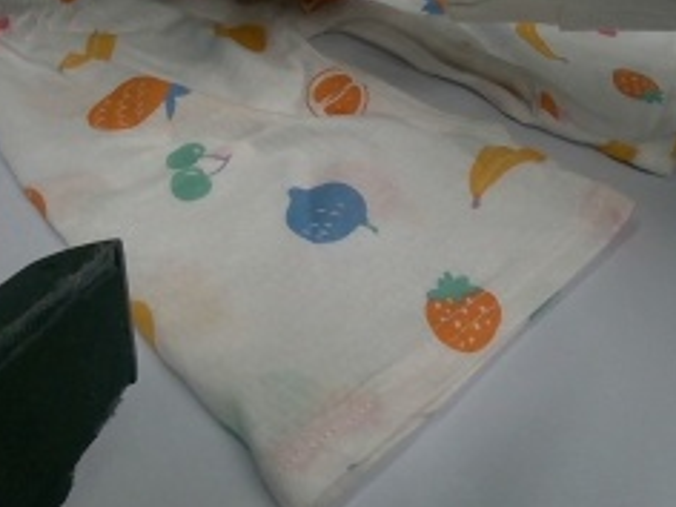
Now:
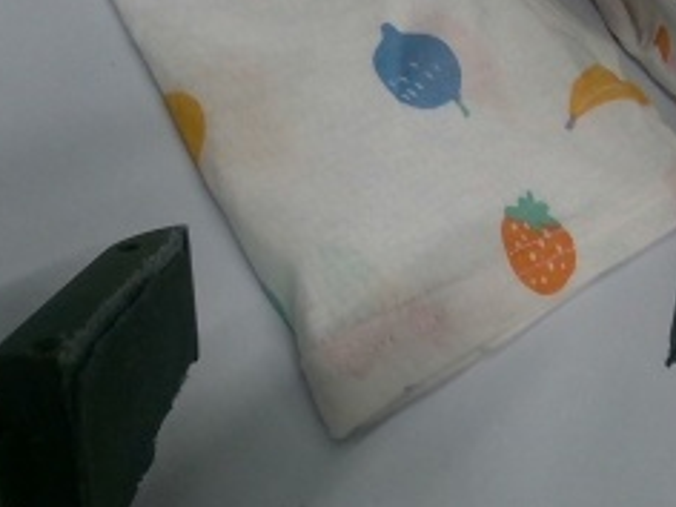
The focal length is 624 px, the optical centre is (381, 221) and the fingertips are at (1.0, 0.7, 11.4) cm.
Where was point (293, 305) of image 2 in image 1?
[242, 428]
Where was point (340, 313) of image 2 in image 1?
[282, 424]
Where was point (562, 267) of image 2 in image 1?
[488, 323]
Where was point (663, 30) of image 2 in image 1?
[544, 94]
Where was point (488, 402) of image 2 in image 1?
[444, 461]
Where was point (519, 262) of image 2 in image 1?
[446, 332]
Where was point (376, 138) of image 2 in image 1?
[298, 278]
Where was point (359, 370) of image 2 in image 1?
[303, 464]
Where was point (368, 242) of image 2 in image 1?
[302, 361]
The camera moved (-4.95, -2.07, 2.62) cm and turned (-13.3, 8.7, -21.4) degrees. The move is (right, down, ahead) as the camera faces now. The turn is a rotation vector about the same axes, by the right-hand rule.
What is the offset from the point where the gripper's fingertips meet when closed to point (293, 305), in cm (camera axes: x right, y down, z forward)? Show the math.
Same point in image 1: (242, 428)
Lens distortion: small
Corrected for the turn = (242, 428) rotated by (13.3, -8.7, 21.4) degrees = (106, 203)
Disparity in x = 106 - 293 = -187 px
Pixels from centre = 106 - 381 = -275 px
Depth = (focal length · move right - pixels from centre · move ahead) / disparity = (624 · (-4.95) - (-275) · 2.62) / (-187) = (-3088.8 - (-720.5)) / (-187) = -2368.3 / (-187) = 12.7 cm
Right of the camera = (x - centre x) · depth / focal length = (293 - 381) · 12.7 / 624 = -1.8 cm
Down from the camera = (y - centre y) · depth / focal length = (305 - 221) · 12.7 / 624 = 1.7 cm
Offset = (right, down, depth) - fingertips = (-1.8, 1.7, 12.7) - (1.0, 0.7, 11.4) = (-2.8, 1.0, 1.3) cm
Between the fingers? maybe
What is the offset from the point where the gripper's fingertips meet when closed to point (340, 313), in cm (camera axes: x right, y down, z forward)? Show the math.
Same point in image 1: (282, 424)
Lens distortion: small
Corrected for the turn = (282, 424) rotated by (13.3, -8.7, 21.4) degrees = (148, 214)
Disparity in x = 148 - 340 = -192 px
Pixels from centre = 148 - 381 = -233 px
Depth = (focal length · move right - pixels from centre · move ahead) / disparity = (624 · (-4.95) - (-233) · 2.62) / (-192) = (-3088.8 - (-610.46)) / (-192) = -2478.34 / (-192) = 12.9 cm
Right of the camera = (x - centre x) · depth / focal length = (340 - 381) · 12.9 / 624 = -0.8 cm
Down from the camera = (y - centre y) · depth / focal length = (313 - 221) · 12.9 / 624 = 1.9 cm
Offset = (right, down, depth) - fingertips = (-0.8, 1.9, 12.9) - (1.0, 0.7, 11.4) = (-1.8, 1.2, 1.5) cm
Between the fingers? maybe
